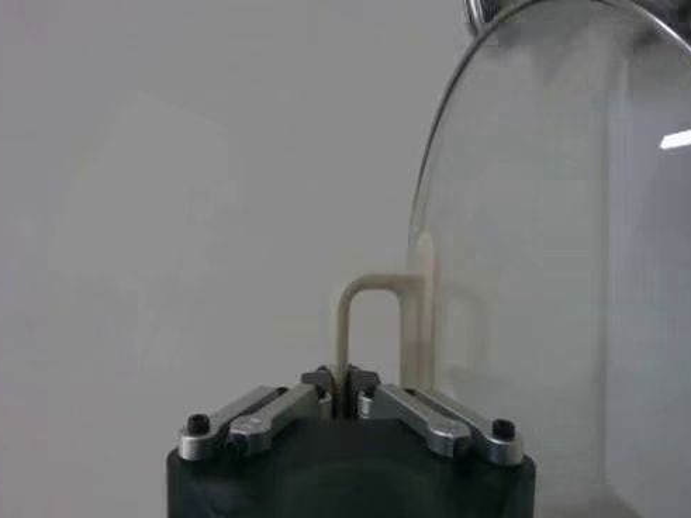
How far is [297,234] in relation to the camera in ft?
1.897

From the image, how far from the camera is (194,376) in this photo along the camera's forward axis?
1.943ft

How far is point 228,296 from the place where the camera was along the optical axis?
1.919 feet

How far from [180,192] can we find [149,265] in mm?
103

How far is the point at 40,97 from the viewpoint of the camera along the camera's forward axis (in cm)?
57.0

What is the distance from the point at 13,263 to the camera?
0.588 meters

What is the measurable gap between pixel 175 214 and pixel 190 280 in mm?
87

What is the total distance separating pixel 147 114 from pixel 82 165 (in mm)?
107

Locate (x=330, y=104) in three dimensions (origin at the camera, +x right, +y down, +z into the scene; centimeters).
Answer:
(-2.0, -18.9, 56.9)

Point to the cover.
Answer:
[570,252]

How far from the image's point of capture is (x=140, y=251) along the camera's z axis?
1.918 ft

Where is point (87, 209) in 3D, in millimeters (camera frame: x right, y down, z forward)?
(-335, -65, 581)

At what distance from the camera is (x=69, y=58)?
56.7 cm

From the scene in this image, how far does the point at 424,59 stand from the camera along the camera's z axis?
564mm

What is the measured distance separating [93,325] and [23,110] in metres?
0.293
